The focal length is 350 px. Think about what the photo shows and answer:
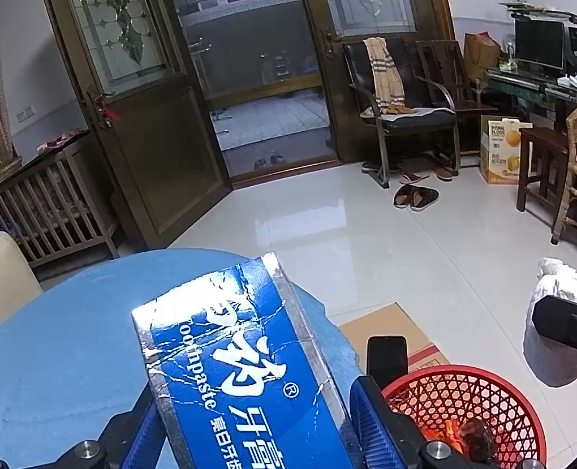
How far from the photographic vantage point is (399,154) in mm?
2805

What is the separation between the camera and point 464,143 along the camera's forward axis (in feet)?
8.349

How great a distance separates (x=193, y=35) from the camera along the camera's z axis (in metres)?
2.447

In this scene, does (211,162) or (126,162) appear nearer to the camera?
(126,162)

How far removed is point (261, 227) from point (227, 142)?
1.129 meters

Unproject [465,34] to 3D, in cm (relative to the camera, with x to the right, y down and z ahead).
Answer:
(147.9, -172.3, 228.9)

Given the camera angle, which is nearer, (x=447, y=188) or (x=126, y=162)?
(x=126, y=162)

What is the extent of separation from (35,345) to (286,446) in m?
0.726

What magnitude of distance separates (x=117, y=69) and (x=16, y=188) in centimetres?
102.5

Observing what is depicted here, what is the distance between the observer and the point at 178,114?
225.2cm

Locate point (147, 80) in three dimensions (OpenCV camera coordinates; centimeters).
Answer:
(-88.0, -104.0, 200.0)

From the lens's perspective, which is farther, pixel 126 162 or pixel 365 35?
pixel 365 35

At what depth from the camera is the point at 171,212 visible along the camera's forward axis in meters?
2.259

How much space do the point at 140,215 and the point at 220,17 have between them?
1.764 metres

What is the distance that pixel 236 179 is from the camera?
9.792 ft

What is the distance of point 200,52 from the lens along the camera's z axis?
8.246 feet

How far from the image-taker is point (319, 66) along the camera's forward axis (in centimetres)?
254.1

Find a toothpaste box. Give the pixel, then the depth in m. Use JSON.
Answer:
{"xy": [252, 402], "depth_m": 0.105}
